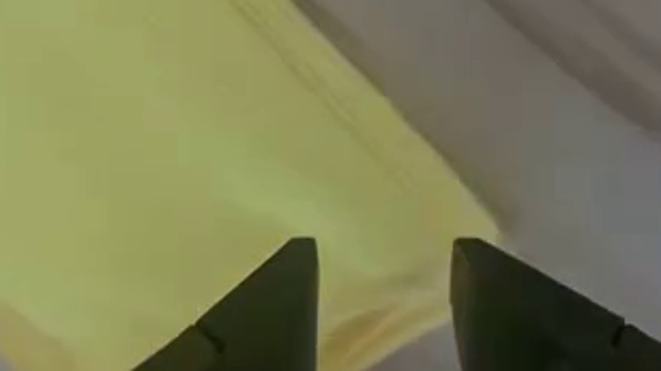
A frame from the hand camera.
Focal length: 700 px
What's the camera's distance to pixel (432, 219)? -> About 6.3 inches from the camera.
What's the camera's distance to pixel (355, 239)? -> About 6.6 inches from the camera.
What's the camera's distance to pixel (387, 67)? -> About 6.0 inches from the camera.
What's the camera's distance to pixel (498, 316)? -> About 3.3 inches from the camera.
What's the camera's distance to pixel (505, 361)? -> About 3.3 inches from the camera.
What's the camera's distance to pixel (179, 224)? -> About 7.1 inches from the camera.
Need depth of pixel (473, 269) from the camera. -> About 3.7 inches from the camera.
Estimate how far pixel (473, 269) lies from pixel (387, 67) in the physical scene. -> About 2.8 inches apart.
